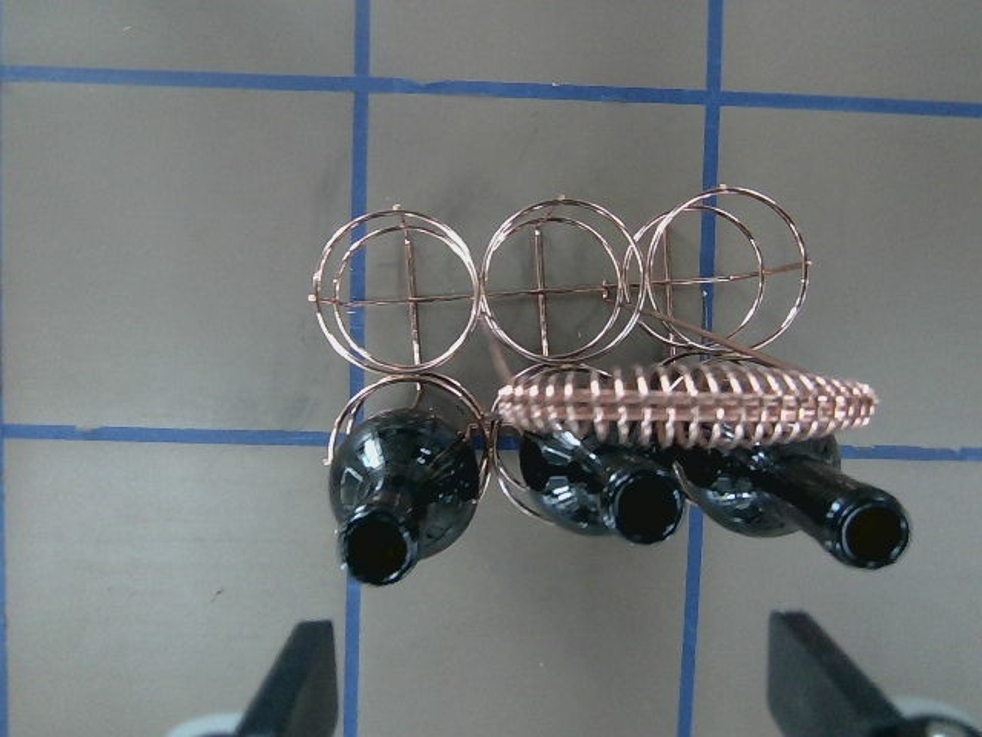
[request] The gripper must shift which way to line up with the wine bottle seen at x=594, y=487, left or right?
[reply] right
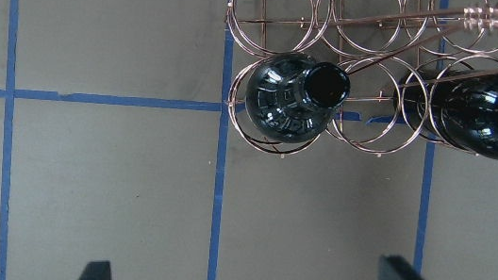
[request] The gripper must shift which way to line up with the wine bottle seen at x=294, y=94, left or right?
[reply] right
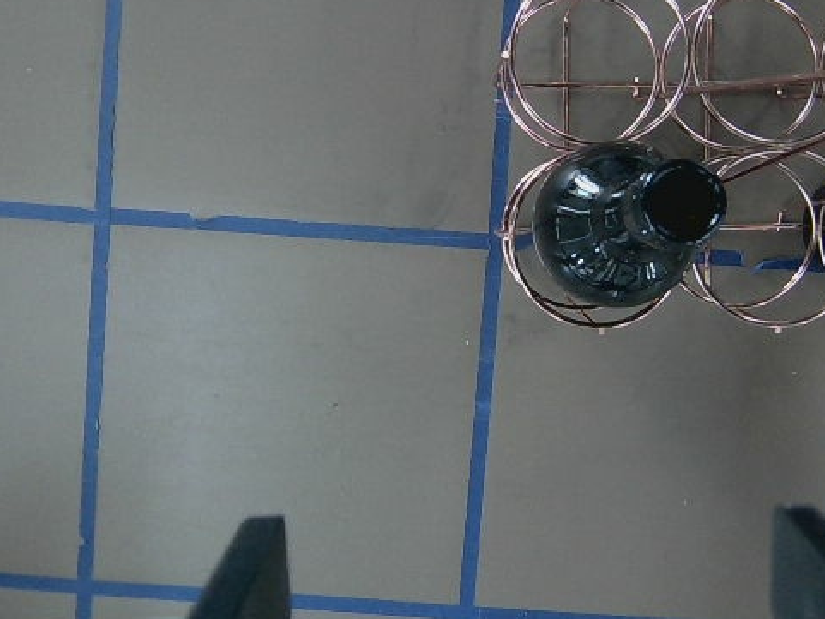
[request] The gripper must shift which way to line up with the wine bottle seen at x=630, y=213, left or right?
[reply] right
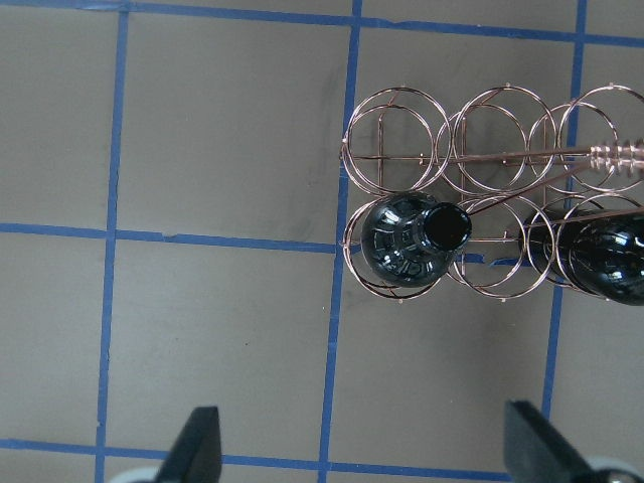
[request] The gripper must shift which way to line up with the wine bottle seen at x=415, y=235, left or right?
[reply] right
